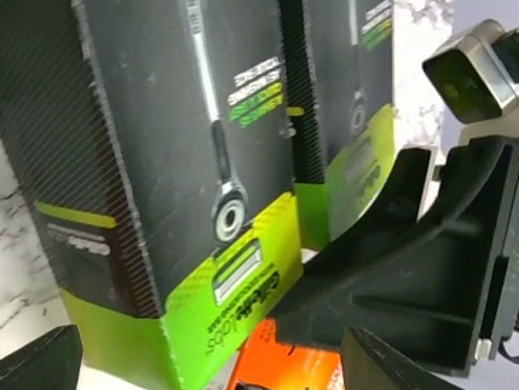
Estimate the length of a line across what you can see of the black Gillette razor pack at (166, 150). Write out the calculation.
Physical size ≈ 10.9 cm
Edge pixels: (12, 164), (289, 139)
Size in the image = √((289 − 12)² + (164 − 139)²) = 278 px
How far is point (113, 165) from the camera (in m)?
0.161
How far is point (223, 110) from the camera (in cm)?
19.4
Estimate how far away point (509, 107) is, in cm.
25.8
